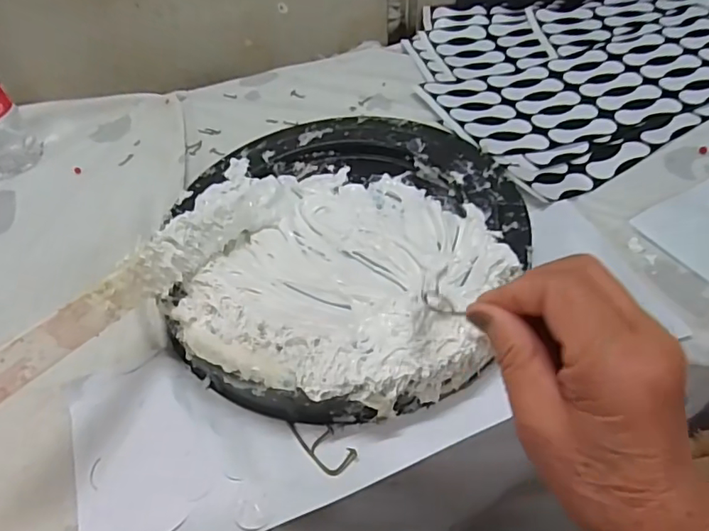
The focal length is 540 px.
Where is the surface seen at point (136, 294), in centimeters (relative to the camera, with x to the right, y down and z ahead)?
(-13.7, 1.9, 33.9)

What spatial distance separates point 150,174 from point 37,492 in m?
0.303

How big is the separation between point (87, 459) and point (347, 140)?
1.044ft

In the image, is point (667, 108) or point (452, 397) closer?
point (452, 397)

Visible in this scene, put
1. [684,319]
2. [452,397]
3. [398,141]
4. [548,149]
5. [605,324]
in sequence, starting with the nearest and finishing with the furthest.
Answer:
1. [605,324]
2. [452,397]
3. [684,319]
4. [398,141]
5. [548,149]

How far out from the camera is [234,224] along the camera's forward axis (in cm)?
40.8

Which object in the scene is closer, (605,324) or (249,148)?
(605,324)

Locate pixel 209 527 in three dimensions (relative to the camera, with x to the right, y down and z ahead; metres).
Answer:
(-0.082, 0.149, 0.306)

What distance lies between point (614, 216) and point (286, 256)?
27.7 cm

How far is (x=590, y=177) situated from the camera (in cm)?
49.6

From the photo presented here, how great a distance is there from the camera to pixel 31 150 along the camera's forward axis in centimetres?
58.6

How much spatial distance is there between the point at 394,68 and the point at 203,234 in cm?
35.6

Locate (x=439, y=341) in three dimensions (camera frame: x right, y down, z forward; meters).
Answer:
(0.051, 0.046, 0.325)

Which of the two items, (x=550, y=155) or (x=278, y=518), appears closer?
(x=278, y=518)

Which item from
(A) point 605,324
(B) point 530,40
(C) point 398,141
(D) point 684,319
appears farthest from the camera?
(B) point 530,40

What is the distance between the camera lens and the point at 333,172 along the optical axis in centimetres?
47.3

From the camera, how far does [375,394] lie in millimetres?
320

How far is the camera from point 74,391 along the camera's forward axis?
1.206ft

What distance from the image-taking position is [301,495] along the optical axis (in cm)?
31.7

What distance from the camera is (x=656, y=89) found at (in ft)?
1.878

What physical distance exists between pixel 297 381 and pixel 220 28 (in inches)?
19.15

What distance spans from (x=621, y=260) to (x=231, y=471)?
324 millimetres

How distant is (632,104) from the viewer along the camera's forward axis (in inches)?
21.94
